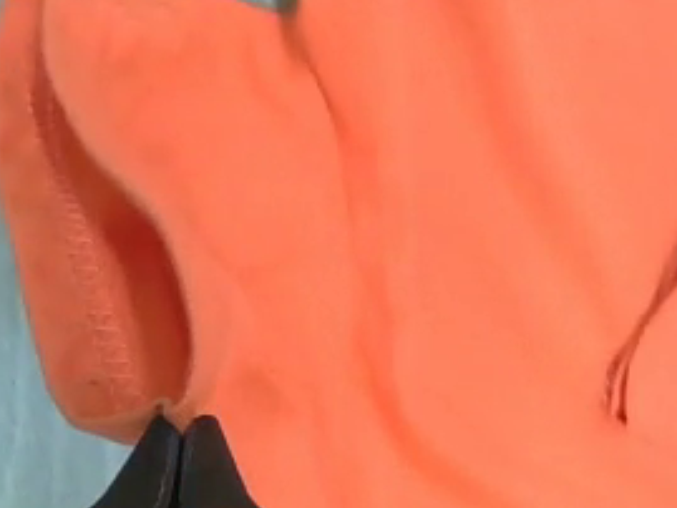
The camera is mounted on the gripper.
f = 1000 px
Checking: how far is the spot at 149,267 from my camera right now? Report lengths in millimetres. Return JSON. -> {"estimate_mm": 242}
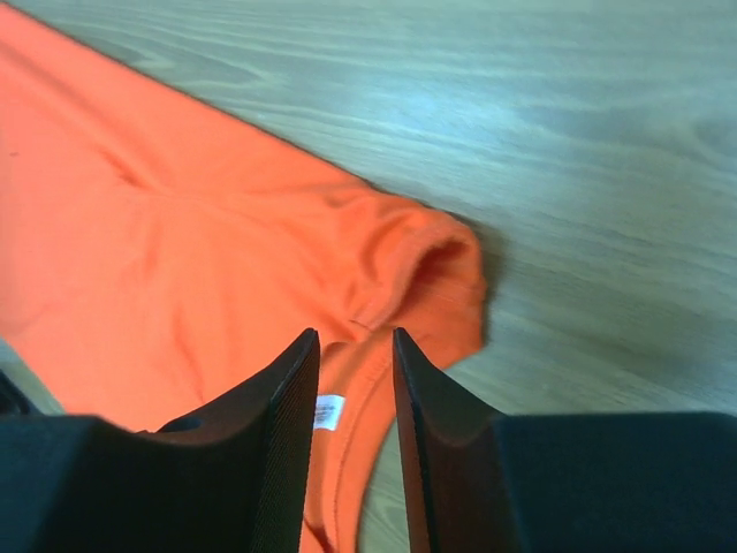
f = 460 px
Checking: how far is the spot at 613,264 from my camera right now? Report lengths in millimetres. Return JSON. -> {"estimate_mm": 165}
